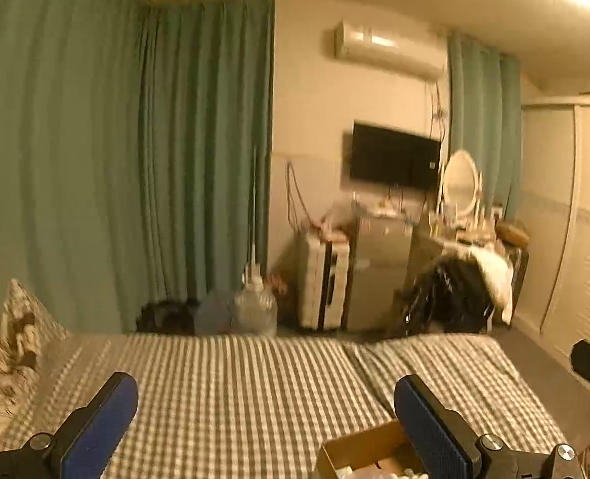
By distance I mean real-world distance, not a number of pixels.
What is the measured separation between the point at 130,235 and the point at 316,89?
164.5 centimetres

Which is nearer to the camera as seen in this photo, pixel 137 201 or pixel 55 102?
pixel 55 102

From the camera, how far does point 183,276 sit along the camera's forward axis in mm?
2255

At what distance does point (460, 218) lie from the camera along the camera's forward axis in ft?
7.346

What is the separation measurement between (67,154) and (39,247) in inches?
17.26

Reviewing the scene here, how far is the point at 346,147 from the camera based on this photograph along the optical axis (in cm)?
218.4

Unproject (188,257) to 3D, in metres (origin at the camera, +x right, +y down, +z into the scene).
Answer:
(-0.787, 0.125, 2.232)

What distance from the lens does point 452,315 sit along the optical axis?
1.276m

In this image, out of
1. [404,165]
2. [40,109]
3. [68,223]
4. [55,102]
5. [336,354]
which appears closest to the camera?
[336,354]

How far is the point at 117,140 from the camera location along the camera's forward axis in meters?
1.581

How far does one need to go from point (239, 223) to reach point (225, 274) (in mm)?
405

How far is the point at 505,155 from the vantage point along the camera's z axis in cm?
226.6

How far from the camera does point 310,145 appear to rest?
7.109 feet

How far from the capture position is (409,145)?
2156mm

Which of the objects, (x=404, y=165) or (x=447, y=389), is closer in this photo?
(x=447, y=389)

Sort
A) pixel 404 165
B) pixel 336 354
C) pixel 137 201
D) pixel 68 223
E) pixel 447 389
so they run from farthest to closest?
1. pixel 404 165
2. pixel 137 201
3. pixel 68 223
4. pixel 336 354
5. pixel 447 389

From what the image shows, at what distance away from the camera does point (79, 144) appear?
1.140m

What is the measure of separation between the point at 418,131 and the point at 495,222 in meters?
1.030

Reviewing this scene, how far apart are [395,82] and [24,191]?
240.5cm

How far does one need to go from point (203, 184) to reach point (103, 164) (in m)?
0.817

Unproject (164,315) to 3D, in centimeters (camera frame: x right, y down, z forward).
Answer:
(-91.9, 52.4, 201.7)

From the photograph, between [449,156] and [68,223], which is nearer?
[68,223]

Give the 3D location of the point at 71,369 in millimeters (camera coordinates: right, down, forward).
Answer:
(-501, 277, 522)
